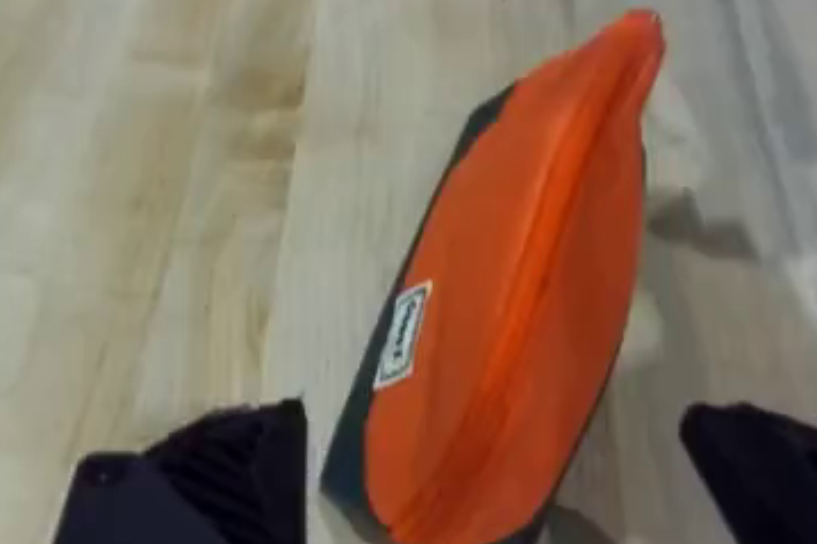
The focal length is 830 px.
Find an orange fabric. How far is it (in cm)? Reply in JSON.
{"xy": [524, 260], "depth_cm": 23.6}
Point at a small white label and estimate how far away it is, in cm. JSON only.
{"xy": [397, 358], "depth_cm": 27.1}
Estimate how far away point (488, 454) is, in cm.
22.5
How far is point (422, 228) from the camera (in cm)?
32.8
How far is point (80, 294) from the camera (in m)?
0.336
